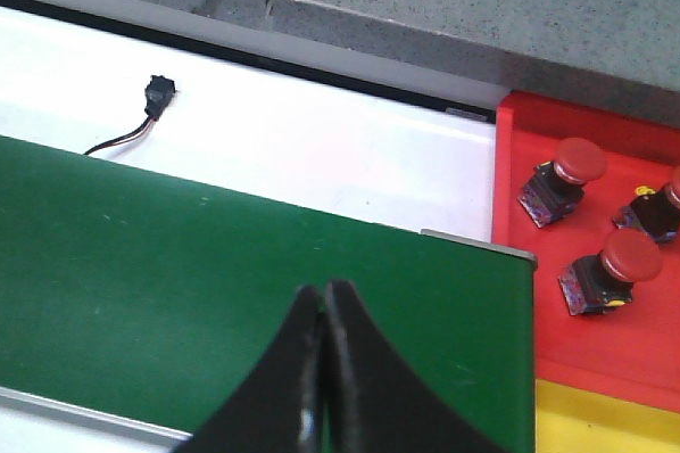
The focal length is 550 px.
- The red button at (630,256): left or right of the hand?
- right
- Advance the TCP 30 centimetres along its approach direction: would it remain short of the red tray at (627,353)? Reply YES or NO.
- NO
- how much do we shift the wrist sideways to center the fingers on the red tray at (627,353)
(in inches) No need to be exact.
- right 9 inches
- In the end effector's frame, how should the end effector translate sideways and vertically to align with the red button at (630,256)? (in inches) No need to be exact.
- right 8 inches / down 4 inches
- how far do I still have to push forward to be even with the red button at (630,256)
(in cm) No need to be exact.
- 22 centimetres
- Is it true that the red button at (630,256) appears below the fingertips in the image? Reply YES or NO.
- NO
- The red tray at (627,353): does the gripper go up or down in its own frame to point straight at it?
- down
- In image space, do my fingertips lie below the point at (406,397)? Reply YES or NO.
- NO
